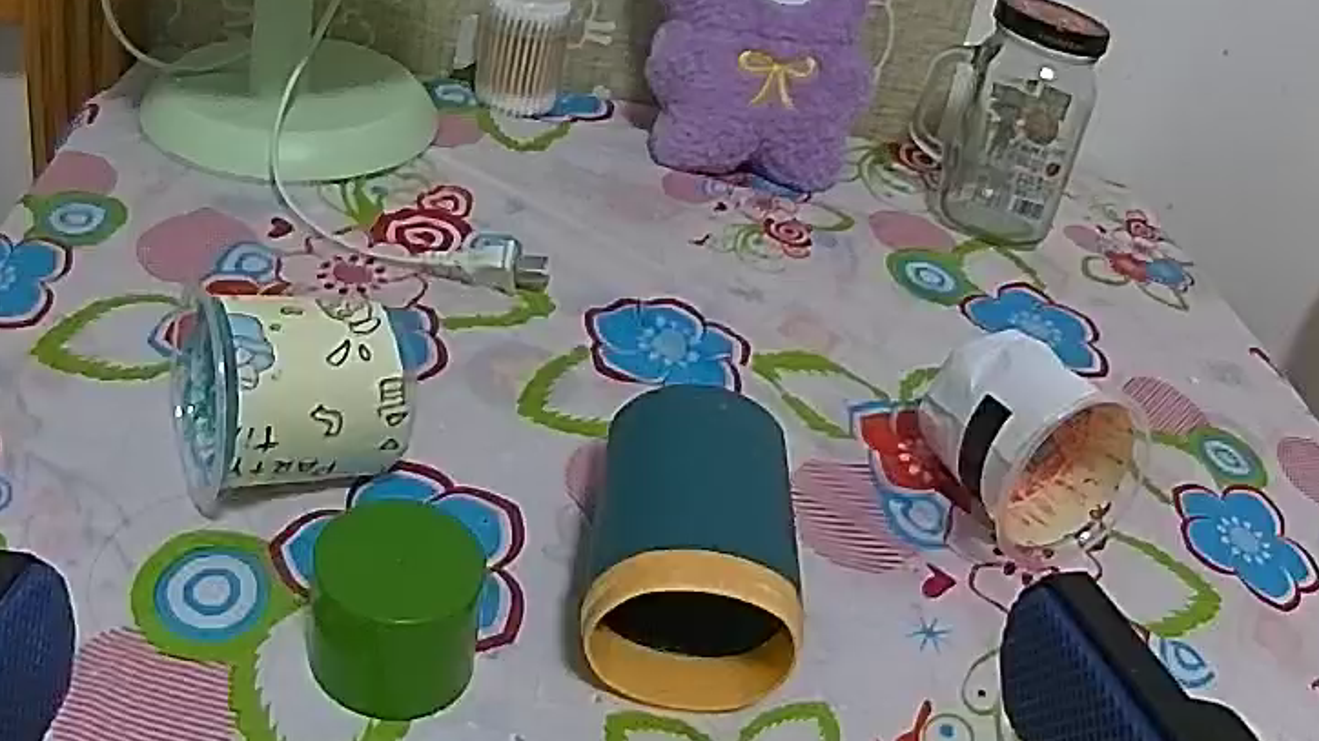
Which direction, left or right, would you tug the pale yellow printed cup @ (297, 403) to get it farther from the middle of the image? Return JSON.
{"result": "left"}
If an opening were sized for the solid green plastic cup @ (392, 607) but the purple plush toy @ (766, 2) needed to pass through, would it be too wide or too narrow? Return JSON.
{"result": "too narrow"}
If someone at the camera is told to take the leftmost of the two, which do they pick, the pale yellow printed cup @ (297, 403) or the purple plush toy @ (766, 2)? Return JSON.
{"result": "the pale yellow printed cup"}
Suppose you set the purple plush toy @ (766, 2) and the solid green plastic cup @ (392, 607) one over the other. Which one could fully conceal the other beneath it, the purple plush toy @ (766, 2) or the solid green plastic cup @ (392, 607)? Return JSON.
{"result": "the purple plush toy"}
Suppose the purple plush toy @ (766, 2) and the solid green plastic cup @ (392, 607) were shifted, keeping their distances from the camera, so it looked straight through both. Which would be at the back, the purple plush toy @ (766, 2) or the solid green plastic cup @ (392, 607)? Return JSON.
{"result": "the purple plush toy"}
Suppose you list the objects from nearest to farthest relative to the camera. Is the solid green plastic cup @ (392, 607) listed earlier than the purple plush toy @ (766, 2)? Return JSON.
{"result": "yes"}
